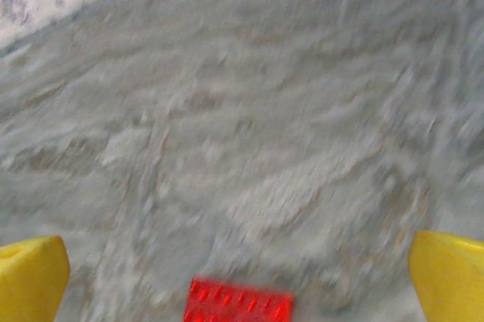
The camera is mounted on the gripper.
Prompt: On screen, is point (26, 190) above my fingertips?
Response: yes

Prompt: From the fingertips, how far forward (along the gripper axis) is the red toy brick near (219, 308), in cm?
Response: 7.1 cm

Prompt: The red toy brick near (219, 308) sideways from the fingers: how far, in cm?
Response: 1.0 cm left

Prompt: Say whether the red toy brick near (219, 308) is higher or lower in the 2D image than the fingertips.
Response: lower

